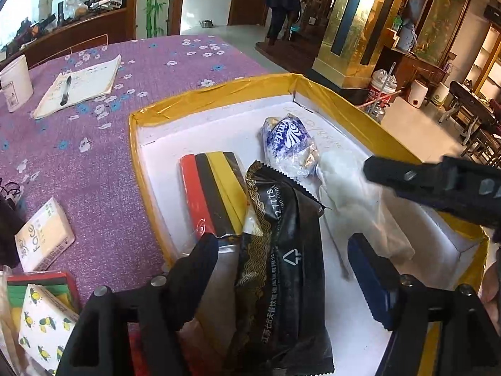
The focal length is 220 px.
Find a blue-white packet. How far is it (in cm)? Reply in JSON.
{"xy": [287, 144], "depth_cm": 19.7}
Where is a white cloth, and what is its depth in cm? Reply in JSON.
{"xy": [359, 201], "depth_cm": 17.5}
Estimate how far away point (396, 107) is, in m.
2.567
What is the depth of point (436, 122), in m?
2.762
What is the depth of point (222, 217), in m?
0.146
